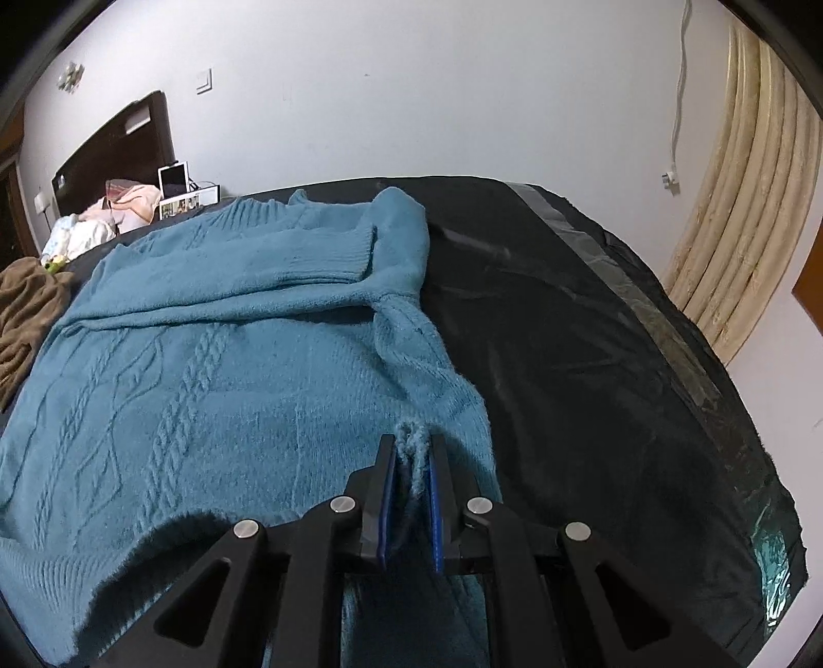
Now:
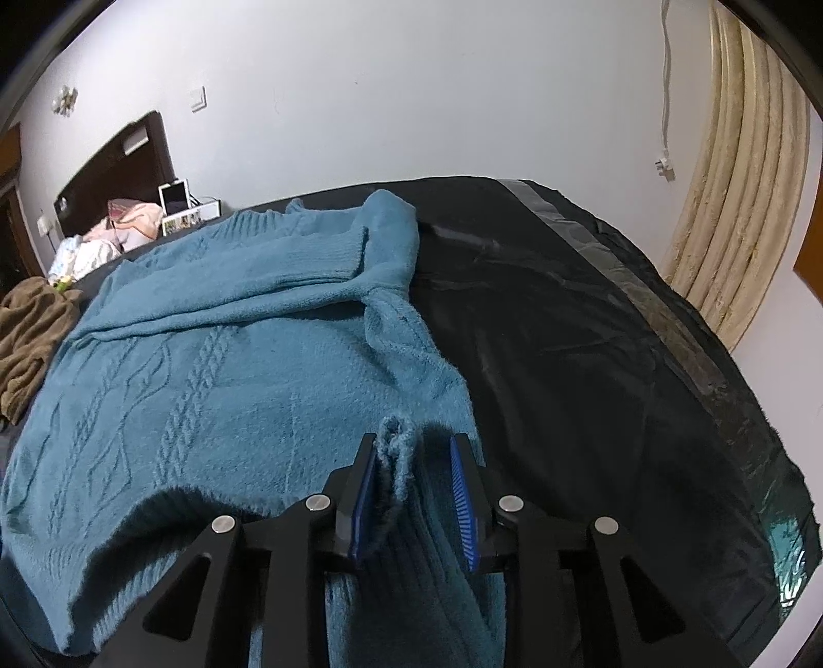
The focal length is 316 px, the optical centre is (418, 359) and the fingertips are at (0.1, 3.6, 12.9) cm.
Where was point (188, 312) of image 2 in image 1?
[183, 305]
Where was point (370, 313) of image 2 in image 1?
[380, 321]
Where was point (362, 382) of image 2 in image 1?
[375, 397]
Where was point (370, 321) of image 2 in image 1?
[380, 330]
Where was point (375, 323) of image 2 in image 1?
[386, 333]
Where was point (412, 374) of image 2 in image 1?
[427, 390]
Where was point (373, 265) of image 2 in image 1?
[383, 268]
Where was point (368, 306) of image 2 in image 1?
[378, 313]
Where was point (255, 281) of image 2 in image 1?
[256, 276]
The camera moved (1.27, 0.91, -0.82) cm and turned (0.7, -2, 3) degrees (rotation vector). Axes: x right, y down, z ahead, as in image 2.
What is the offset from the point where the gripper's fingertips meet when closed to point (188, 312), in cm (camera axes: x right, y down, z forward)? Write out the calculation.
Same point in image 1: (183, 305)
Lens distortion: large, but it has little effect on this depth
With the camera's turn undone = (183, 305) rotated by (-0.7, 2, -3) degrees = (198, 322)
Shift in x = 198 - 188 = 10 px
Pixels from centre = 198 - 418 = -220 px
Depth = (focal length * move right - pixels from centre * move ahead) / shift = (316 * 1.27 - (-220) * (-0.82)) / 10 = (401.32 - 180.4) / 10 = 220.92 / 10 = 22.1 cm
Right of the camera: about -20.2 cm
Down from the camera: about -4.1 cm
Offset = (right, down, depth) - fingertips = (-20.2, -4.1, 22.1) - (0.1, 3.6, 12.9) = (-20.3, -7.7, 9.2) cm
Is that point where the fingertips would close? no
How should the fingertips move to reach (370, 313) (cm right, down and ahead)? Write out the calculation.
Same point in image 1: (380, 321)
Lens distortion: small
With the camera's turn undone = (380, 321) rotated by (-0.7, 2, -3) degrees = (389, 327)
Shift in x = 389 - 370 = 19 px
Pixels from centre = 389 - 418 = -29 px
Depth = (focal length * move right - pixels from centre * move ahead) / shift = (316 * 1.27 - (-29) * (-0.82)) / 19 = (401.32 - 23.78) / 19 = 377.54 / 19 = 19.9 cm
Right of the camera = (x - centre x) * depth / focal length = (370 - 418) * 19.9 / 316 = -3.0 cm
Down from the camera = (y - centre y) * depth / focal length = (313 - 359) * 19.9 / 316 = -2.9 cm
Offset = (right, down, depth) - fingertips = (-3.0, -2.9, 19.9) - (0.1, 3.6, 12.9) = (-3.1, -6.5, 7.0) cm
Is that point where the fingertips would close? no
